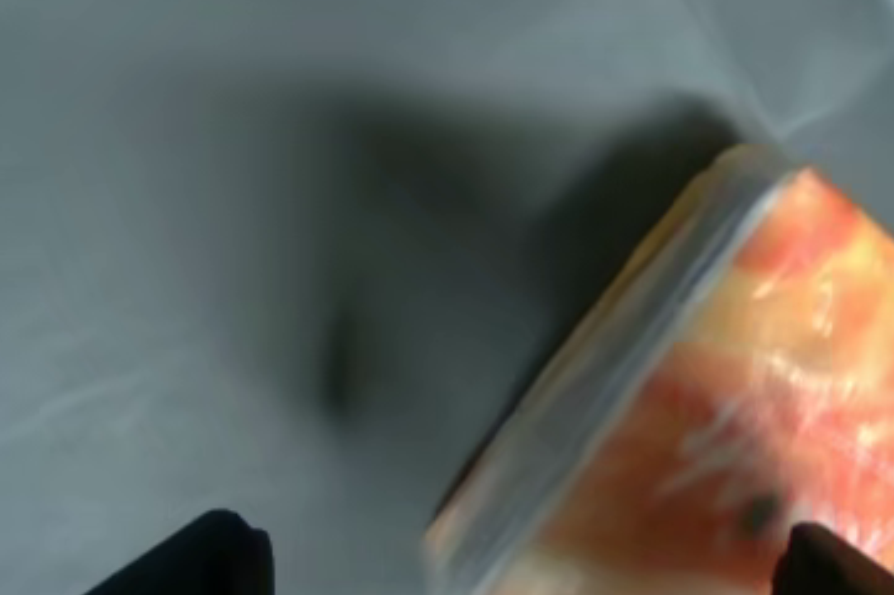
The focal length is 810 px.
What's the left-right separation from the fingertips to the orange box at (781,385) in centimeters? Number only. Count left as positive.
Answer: -3.4
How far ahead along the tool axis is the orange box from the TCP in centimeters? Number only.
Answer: 1.3
